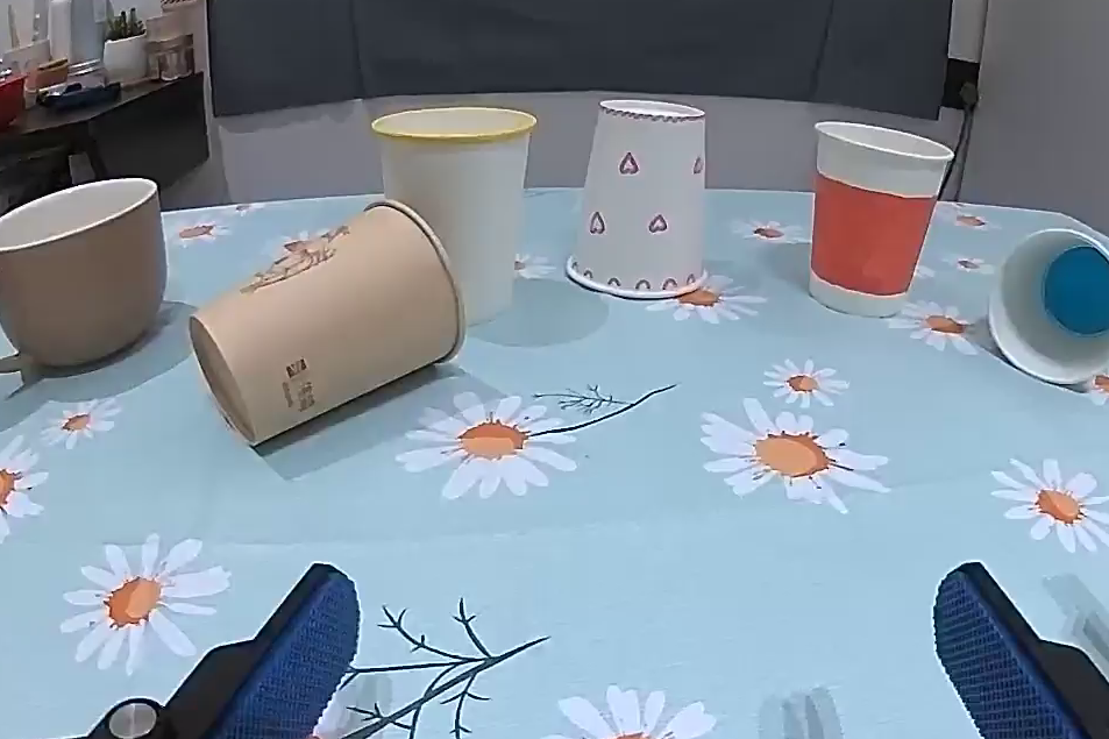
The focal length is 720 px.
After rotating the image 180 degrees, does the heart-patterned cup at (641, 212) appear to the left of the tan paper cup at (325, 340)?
Yes
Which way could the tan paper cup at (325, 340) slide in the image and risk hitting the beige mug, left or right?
Left
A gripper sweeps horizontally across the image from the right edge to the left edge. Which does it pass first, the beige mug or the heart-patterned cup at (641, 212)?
The heart-patterned cup
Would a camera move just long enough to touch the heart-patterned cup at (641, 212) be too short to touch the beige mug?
No
